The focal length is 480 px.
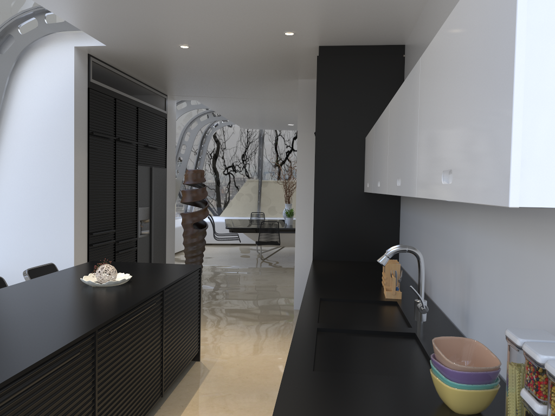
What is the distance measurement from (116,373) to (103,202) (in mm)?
3156

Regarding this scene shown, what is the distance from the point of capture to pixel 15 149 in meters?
4.87

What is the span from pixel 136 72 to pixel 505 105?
218 inches

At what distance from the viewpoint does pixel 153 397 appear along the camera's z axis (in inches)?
124

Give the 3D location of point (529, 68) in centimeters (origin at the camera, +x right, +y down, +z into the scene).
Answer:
(44, -24, 84)

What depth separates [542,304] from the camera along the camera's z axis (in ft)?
4.87

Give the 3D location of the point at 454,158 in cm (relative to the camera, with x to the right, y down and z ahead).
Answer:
(46, -13, 124)

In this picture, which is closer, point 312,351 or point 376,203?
point 312,351

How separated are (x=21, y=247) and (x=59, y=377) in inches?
132

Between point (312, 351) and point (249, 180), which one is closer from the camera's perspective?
point (312, 351)

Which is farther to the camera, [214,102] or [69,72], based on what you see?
[214,102]

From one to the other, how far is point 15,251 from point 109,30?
243 centimetres

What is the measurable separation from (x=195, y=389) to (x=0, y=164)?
10.2 ft

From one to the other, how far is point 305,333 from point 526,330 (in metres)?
1.15

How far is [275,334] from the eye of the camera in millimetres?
5061

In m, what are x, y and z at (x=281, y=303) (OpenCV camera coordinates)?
(0.05, 1.28, 6.44)

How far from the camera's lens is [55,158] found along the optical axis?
4818 mm

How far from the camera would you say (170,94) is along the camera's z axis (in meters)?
7.15

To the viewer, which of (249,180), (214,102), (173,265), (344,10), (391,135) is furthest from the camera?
(249,180)

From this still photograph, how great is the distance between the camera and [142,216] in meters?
6.38

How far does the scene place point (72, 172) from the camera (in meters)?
4.80

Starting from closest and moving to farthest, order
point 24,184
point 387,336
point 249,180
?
1. point 387,336
2. point 24,184
3. point 249,180

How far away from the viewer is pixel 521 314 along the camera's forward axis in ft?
5.38
